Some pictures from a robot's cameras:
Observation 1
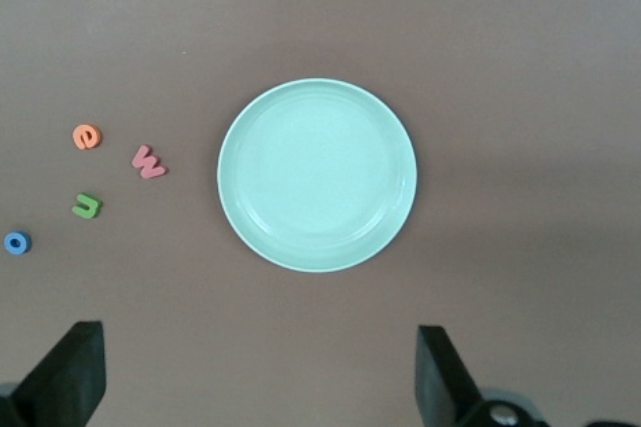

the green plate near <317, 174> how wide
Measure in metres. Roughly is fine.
Roughly 0.20 m.

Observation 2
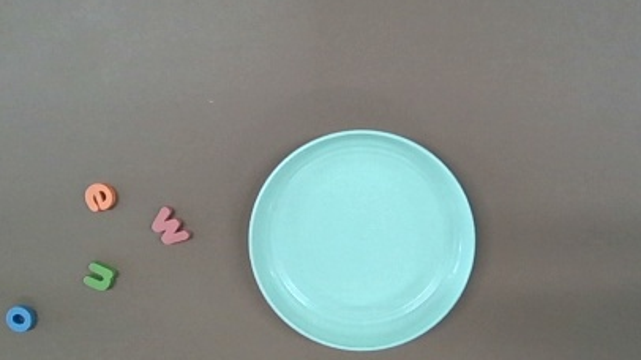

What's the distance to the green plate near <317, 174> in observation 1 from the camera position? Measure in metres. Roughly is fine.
About 0.55 m from the camera.

